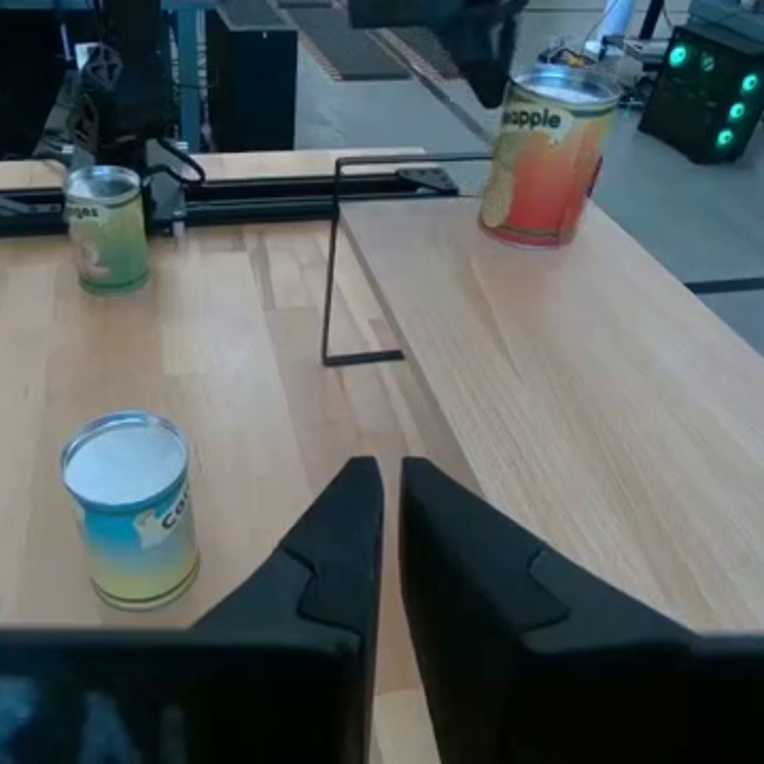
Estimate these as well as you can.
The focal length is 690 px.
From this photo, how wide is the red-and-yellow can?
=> In reality, the red-and-yellow can is 6.9 centimetres wide.
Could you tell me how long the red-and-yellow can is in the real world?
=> The true length of the red-and-yellow can, not its pixel size, is 11.3 centimetres.
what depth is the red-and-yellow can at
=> The red-and-yellow can has a depth from the camera of 43.6 centimetres.
